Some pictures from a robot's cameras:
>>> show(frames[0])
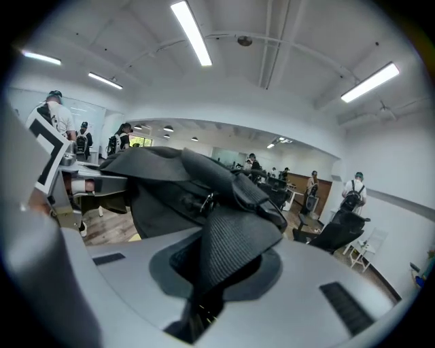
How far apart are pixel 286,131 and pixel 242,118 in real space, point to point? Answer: 1.21 meters
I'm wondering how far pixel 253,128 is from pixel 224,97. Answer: 1.22 meters
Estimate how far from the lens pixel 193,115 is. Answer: 2.68 meters
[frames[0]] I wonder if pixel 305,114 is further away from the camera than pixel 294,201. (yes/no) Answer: no
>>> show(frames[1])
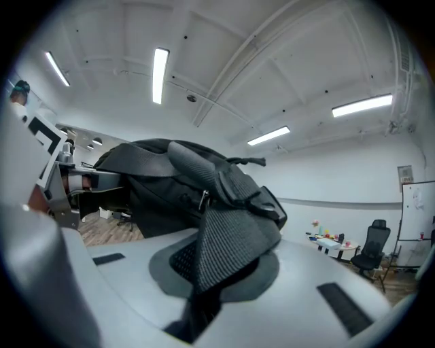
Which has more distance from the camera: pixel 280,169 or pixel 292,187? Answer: pixel 280,169
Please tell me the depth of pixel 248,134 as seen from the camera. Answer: 3.42 meters
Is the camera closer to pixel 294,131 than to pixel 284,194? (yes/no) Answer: yes
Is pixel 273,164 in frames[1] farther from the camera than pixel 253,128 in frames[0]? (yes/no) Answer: yes
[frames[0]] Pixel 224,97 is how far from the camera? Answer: 2.46 meters
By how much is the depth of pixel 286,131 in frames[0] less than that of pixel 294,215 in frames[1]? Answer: 0.39 meters
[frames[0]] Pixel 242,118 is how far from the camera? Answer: 2.46 meters
